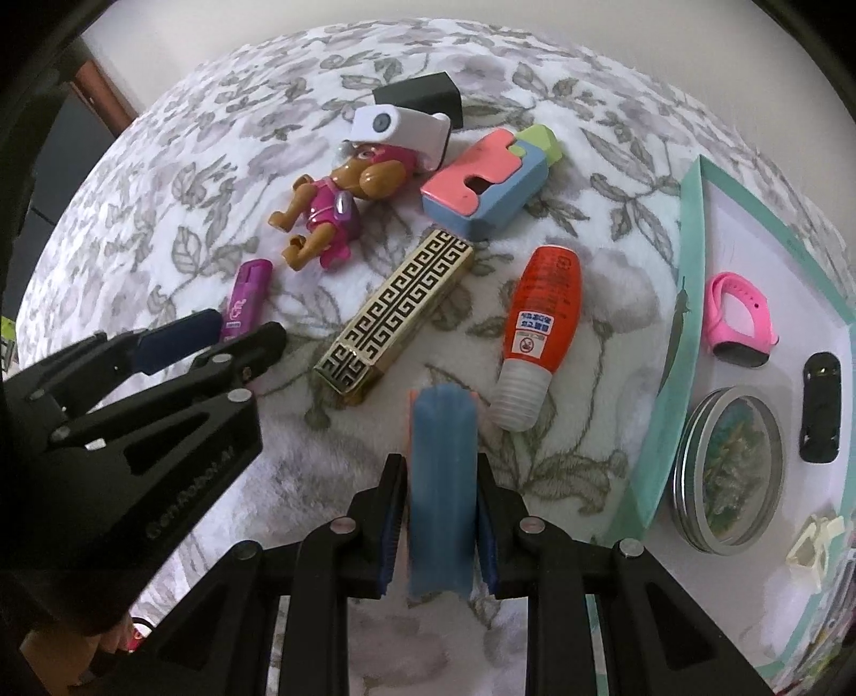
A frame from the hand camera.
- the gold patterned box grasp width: 1 in
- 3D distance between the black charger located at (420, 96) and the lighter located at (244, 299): 6 in
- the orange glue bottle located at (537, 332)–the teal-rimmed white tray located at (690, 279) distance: 4 in
